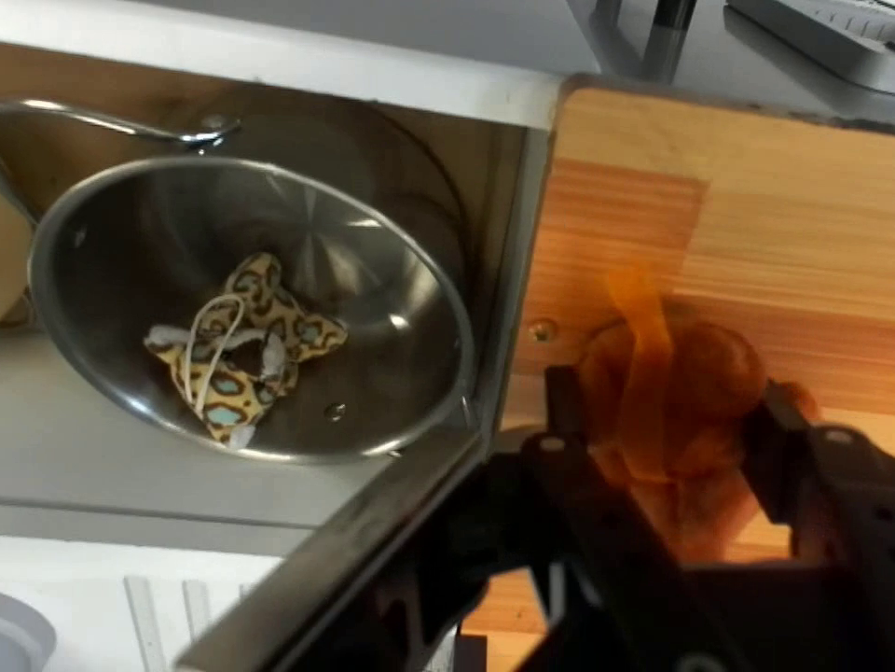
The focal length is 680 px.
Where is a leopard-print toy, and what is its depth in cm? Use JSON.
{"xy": [260, 346], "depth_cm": 23.8}
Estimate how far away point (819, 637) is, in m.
0.08
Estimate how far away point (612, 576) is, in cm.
8.5
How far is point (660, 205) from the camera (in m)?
0.14
